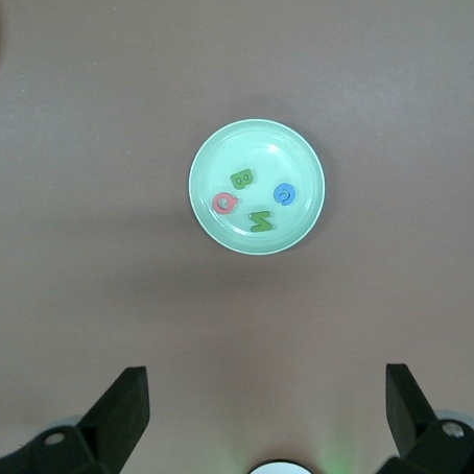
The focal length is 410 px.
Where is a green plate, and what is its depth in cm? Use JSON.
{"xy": [257, 173], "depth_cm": 60.6}
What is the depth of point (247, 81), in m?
0.583
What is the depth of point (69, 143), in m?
0.607
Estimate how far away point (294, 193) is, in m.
0.608
